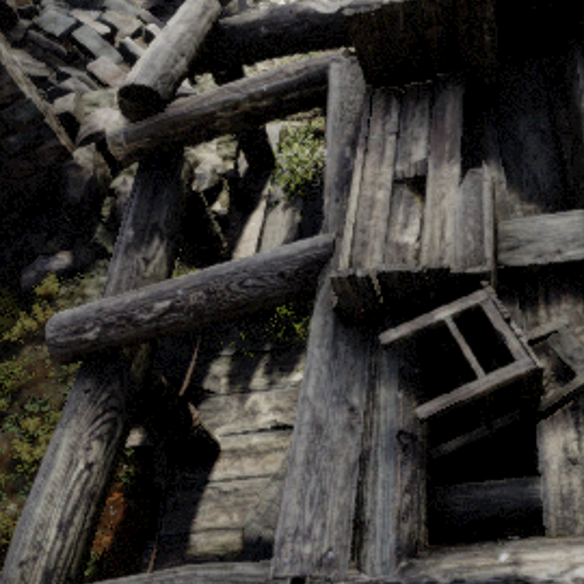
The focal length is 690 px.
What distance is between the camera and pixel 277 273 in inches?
187

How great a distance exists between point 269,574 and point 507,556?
1.13 meters

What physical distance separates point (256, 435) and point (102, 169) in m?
5.06

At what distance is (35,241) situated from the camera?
10.5 m

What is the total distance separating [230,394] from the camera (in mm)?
7967

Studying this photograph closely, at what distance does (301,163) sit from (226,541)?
5136 mm

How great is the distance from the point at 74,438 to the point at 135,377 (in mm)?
701

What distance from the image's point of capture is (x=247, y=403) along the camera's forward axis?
7.81m

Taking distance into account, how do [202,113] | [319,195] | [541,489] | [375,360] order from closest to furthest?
[541,489]
[375,360]
[202,113]
[319,195]

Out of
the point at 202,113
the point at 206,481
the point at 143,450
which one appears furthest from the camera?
the point at 143,450

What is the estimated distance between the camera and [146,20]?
47.3ft

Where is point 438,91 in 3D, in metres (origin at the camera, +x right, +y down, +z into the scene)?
(1.10, -1.45, 5.08)

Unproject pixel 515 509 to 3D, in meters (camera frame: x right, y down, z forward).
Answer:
(1.15, 1.12, 3.33)

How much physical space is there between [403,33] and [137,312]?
9.04 feet

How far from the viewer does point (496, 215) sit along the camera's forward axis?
14.8ft

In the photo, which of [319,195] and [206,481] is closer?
[206,481]

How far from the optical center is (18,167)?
33.5 feet

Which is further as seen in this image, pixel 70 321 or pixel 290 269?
pixel 70 321

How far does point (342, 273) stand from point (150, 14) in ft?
40.1

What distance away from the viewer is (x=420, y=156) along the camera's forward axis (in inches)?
186

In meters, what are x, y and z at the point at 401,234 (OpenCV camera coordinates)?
(0.71, -0.35, 4.30)

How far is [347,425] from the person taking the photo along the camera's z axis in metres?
3.68
